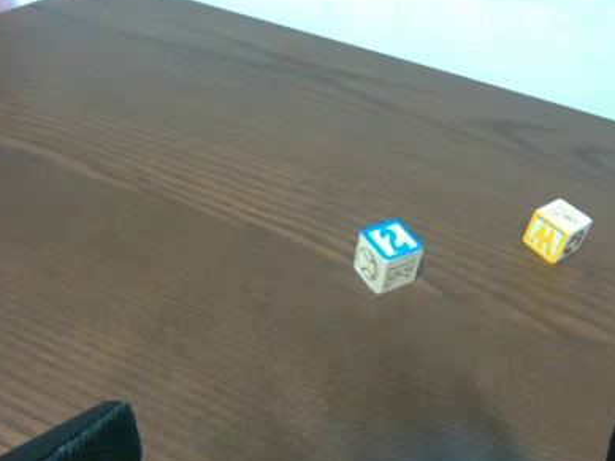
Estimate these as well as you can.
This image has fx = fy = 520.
Which lies at a shorter distance from the camera: the spot at pixel (611, 201) or the spot at pixel (325, 317)?
The spot at pixel (325, 317) is closer to the camera.

Who's closer to the camera, the spot at pixel (414, 422) or the spot at pixel (143, 219)?
The spot at pixel (414, 422) is the nearer one.

Is the distance from the camera to the spot at pixel (466, 336) smaller than the distance from the camera to the spot at pixel (457, 447)? (yes/no)
No

Judge whether the spot at pixel (176, 51) lies more than 0.37 metres away from the camera. (yes/no)
Yes

Quick check: how far is the spot at pixel (143, 219) from the spot at pixel (176, 51)? A rough figure will do.
Looks like 0.26 metres.

